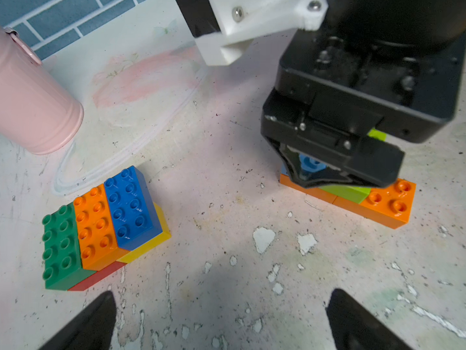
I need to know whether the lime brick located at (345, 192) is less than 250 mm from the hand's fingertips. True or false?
true
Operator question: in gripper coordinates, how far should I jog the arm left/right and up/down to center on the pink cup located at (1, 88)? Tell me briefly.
It's 227 mm to the left and 56 mm up.
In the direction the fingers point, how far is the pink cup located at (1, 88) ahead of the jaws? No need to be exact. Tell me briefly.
The pink cup located at (1, 88) is 174 mm ahead.
